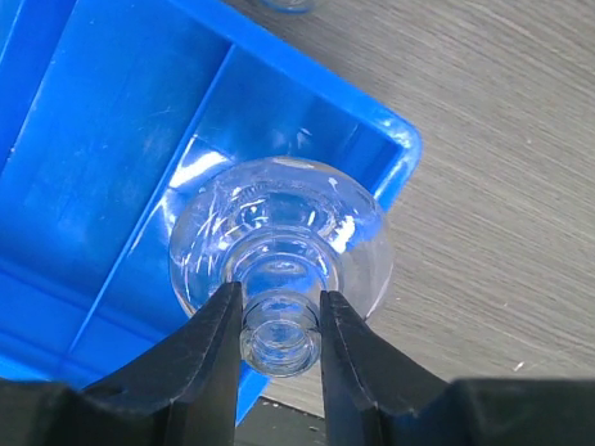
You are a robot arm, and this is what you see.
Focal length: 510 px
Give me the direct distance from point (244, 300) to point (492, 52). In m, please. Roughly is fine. 0.23m
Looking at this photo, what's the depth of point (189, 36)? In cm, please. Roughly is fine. 27cm
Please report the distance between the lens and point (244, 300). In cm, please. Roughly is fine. 14cm
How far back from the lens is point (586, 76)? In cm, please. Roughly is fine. 30cm
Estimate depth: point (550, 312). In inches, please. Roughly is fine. 14in
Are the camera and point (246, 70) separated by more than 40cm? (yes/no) No
